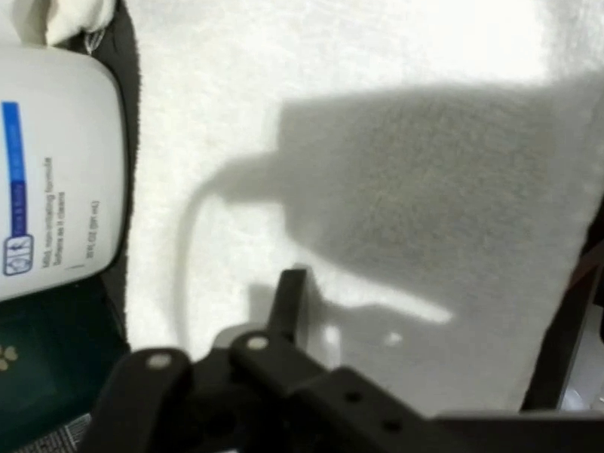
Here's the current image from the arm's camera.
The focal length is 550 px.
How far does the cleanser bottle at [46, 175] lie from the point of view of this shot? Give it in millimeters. Roughly 226mm.
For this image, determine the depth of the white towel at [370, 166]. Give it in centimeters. Roughly 15.4cm.
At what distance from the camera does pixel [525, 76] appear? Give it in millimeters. Roughly 126mm.
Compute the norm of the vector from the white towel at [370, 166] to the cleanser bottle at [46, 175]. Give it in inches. Roughly 5.4in.
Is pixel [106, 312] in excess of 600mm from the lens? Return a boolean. False
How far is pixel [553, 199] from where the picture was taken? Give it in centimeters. Roughly 12.9cm.
